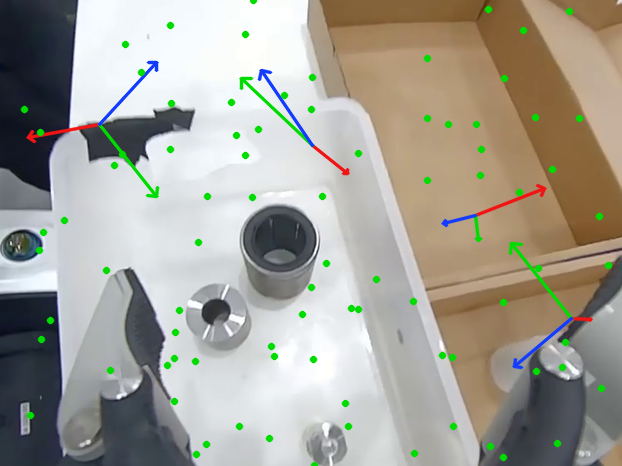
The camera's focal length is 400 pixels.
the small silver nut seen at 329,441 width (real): 25 mm.
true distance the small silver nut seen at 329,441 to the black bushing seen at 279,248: 137 mm.
